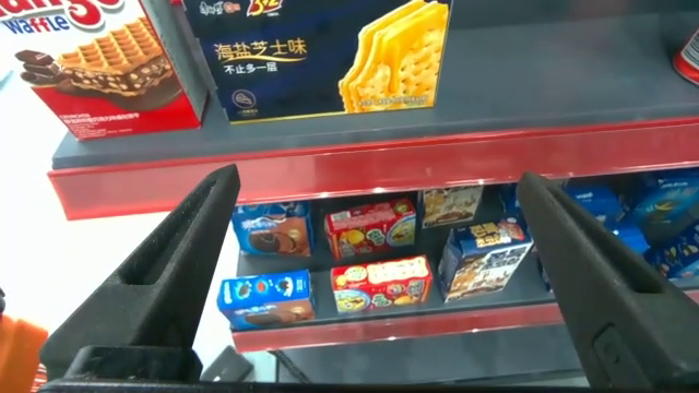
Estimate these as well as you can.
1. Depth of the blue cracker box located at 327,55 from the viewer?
0.229 m.
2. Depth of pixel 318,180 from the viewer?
0.268 m.
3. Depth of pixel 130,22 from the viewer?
0.204 m.
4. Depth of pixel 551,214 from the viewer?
0.103 m.
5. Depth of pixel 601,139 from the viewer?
0.268 m.
